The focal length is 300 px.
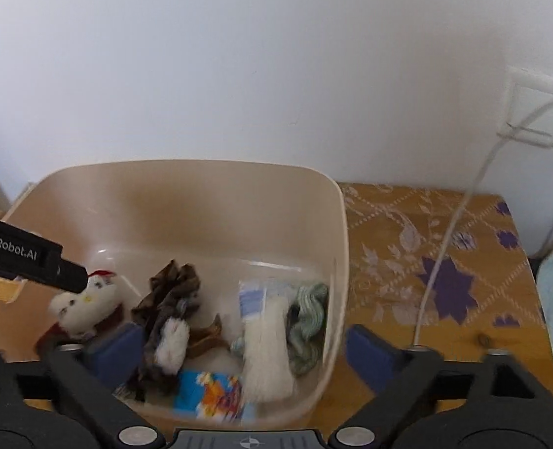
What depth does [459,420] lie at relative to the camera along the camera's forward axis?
1.98 inches

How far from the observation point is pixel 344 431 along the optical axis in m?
0.053

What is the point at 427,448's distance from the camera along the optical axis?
0.143ft

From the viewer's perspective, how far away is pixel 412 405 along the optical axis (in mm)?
60

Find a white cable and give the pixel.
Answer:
[448,243]

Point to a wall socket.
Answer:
(539, 99)

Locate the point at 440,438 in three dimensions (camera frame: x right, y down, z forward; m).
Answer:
(0.036, 0.045, 0.046)

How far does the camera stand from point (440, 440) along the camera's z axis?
4.5 centimetres

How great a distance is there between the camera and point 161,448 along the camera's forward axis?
0.150 ft

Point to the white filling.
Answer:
(265,350)

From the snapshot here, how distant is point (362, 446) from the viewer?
48 mm

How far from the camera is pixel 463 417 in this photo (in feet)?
0.166
